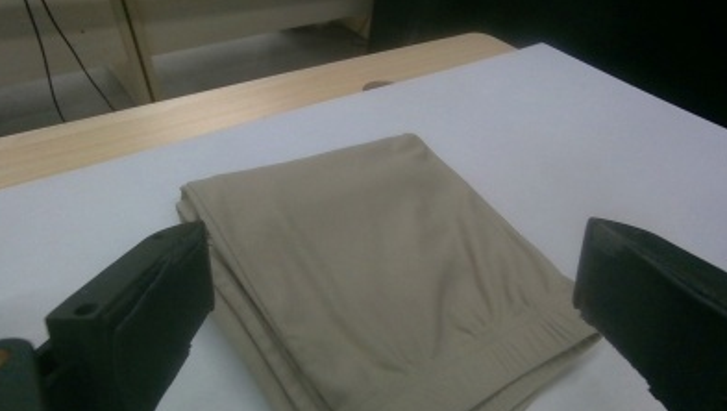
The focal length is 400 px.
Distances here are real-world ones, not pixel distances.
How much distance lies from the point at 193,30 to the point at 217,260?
1360mm

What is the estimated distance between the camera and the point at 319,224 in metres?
0.233

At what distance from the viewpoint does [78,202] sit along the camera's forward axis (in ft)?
0.843

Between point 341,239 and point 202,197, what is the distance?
86 mm

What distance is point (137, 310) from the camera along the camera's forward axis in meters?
0.064

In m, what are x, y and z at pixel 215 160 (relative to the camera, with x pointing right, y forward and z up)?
(-0.112, 0.301, 0.034)

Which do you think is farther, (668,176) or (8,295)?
(668,176)

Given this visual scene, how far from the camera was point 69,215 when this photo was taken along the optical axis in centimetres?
24.8

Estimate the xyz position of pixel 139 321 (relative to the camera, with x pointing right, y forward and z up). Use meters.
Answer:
(-0.037, 0.064, -0.019)

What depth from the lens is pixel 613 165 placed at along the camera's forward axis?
0.350 m

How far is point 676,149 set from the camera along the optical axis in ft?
1.243

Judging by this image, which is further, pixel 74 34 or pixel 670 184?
pixel 74 34

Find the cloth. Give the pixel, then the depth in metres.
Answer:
(378,274), 0.215 metres

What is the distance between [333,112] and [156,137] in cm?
15.7

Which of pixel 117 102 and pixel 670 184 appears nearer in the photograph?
pixel 670 184

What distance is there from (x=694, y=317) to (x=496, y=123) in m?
0.334

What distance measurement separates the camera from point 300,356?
17.5 centimetres

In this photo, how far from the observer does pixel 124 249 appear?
0.236 metres
